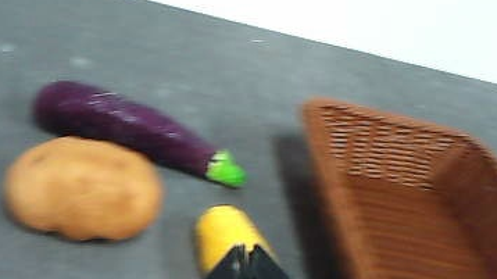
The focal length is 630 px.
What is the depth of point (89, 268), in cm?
38.0
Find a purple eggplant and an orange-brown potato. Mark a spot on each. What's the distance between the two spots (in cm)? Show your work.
Purple eggplant: at (71, 108), depth ≈ 46.8 cm
Orange-brown potato: at (74, 186), depth ≈ 36.8 cm
Offset in the image plane ≈ 5.8 cm
Depth offset = 46.8 - 36.8 = 10.0 cm
Distance = √(offset in the image plane² + depth offset²) = √(5.8² + 10.0²) = 11.6 cm
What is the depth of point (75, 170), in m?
0.371
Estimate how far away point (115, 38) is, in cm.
65.6
